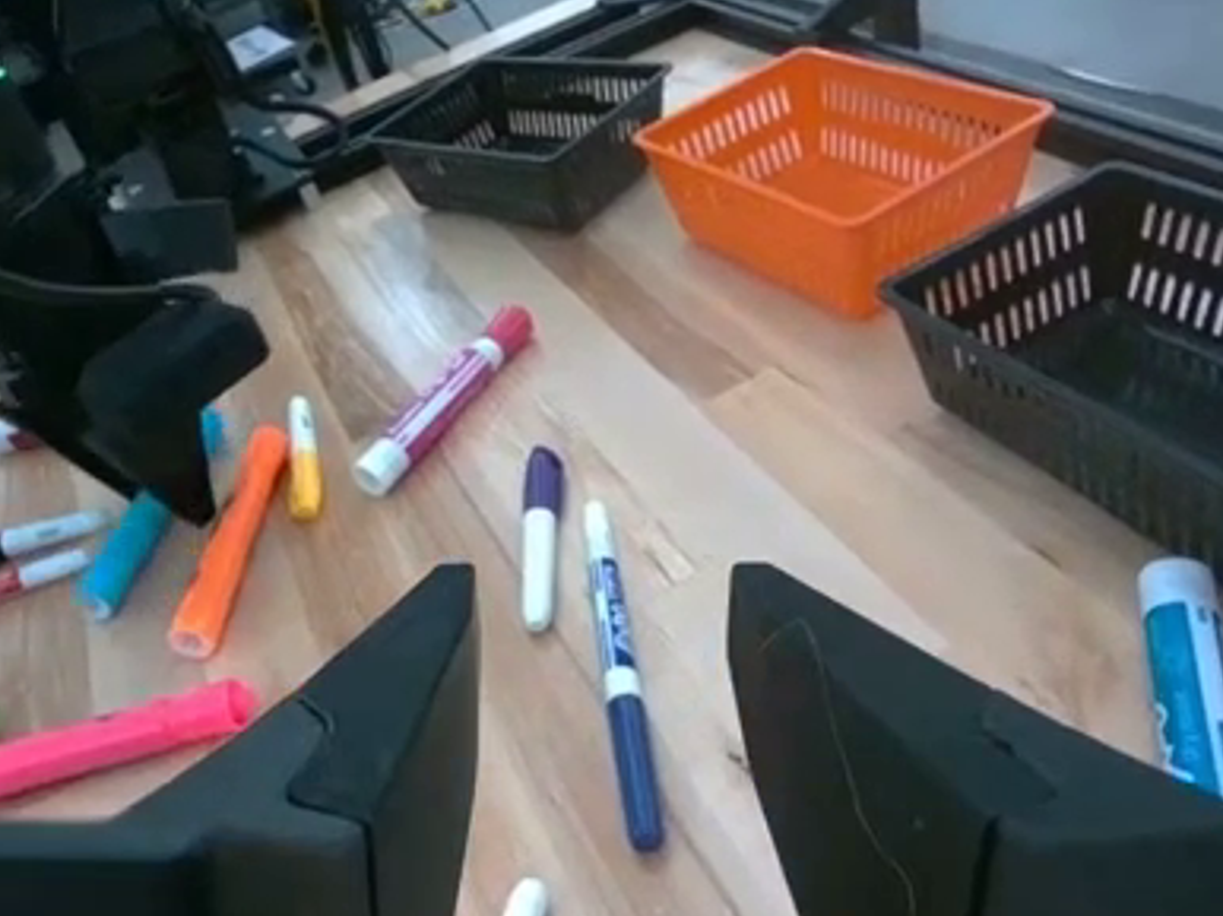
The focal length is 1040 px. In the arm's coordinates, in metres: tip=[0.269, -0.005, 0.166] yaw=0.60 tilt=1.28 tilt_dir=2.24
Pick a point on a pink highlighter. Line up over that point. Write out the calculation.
Pink highlighter: at (61, 752)
Where the gripper would land: below the picture
Gap right in the picture: about -0.213 m
Gap up in the picture: about 0.136 m
Picture right, in the arm's axes = (cos(yaw), sin(yaw)) = (cos(0.60), sin(0.60)) = (0.825, 0.565)
Picture up, in the arm's axes = (-sin(yaw), cos(yaw)) = (-0.565, 0.825)
Move = gap right * picture right + gap up * picture up = -0.213 * (0.825, 0.565) + 0.136 * (-0.565, 0.825) = (-0.253, -0.008) m
Goal = tip + move = (0.269, -0.005) + (-0.253, -0.008) = (0.016, -0.013) m
Distance to move = sqrt((-0.253)^2 + (-0.008)^2) = 0.253 m
Already lined up (within 0.02 m)? 0.253 >= 0.02, so no
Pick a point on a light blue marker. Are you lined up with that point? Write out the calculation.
Light blue marker: at (1180, 594)
Where the gripper would land: below the picture
Gap right in the picture: about 0.136 m
Gap up in the picture: about 0.116 m
Picture right, in the arm's axes = (cos(yaw), sin(yaw)) = (cos(0.60), sin(0.60)) = (0.825, 0.565)
Picture up, in the arm's axes = (-sin(yaw), cos(yaw)) = (-0.565, 0.825)
Move = gap right * picture right + gap up * picture up = 0.136 * (0.825, 0.565) + 0.116 * (-0.565, 0.825) = (0.047, 0.173) m
Goal = tip + move = (0.269, -0.005) + (0.047, 0.173) = (0.316, 0.168) m
Distance to move = sqrt(0.047^2 + 0.173^2) = 0.179 m
Lined up (within 0.02 m)? 0.179 >= 0.02, so no
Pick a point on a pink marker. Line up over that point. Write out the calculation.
Pink marker: at (483, 356)
Where the gripper would land: below the picture
Gap right in the picture: about -0.064 m
Gap up in the picture: about 0.314 m
Picture right, in the arm's axes = (cos(yaw), sin(yaw)) = (cos(0.60), sin(0.60)) = (0.825, 0.565)
Picture up, in the arm's axes = (-sin(yaw), cos(yaw)) = (-0.565, 0.825)
Move = gap right * picture right + gap up * picture up = -0.064 * (0.825, 0.565) + 0.314 * (-0.565, 0.825) = (-0.230, 0.223) m
Goal = tip + move = (0.269, -0.005) + (-0.230, 0.223) = (0.039, 0.218) m
Distance to move = sqrt((-0.230)^2 + 0.223^2) = 0.320 m
Already lined up (within 0.02 m)? 0.320 >= 0.02, so no
